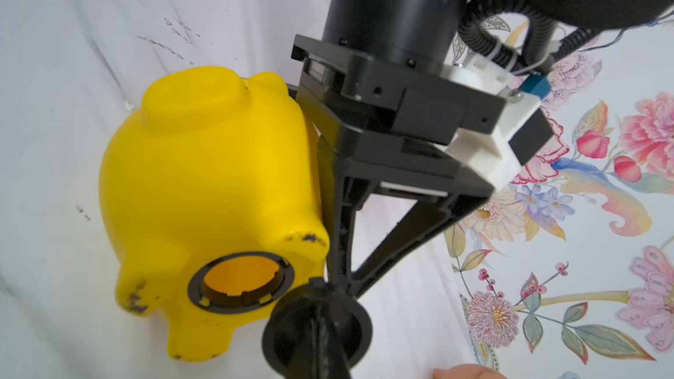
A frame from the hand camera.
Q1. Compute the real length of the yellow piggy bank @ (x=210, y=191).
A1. Approximately 4.6 in.

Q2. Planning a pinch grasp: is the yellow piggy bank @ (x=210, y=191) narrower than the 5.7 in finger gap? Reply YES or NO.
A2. YES.

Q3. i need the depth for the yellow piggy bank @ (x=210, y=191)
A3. Approximately 3.8 in.

